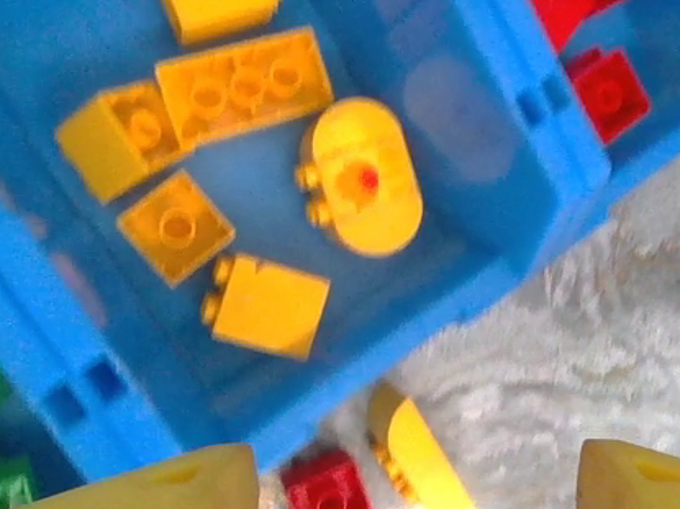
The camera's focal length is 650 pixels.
The surface at (153,90) sits 260 millimetres from the camera.
Out of the surface at (133,261) and the surface at (403,18), closest to the camera is the surface at (403,18).
The distance from the camera to the surface at (430,159) is 268 millimetres.
Going straight from the yellow bricks at pixel (243,85) to the surface at (40,151) covers 83 millimetres.
Going straight from the surface at (438,215) to the surface at (133,261) covers 132 millimetres.
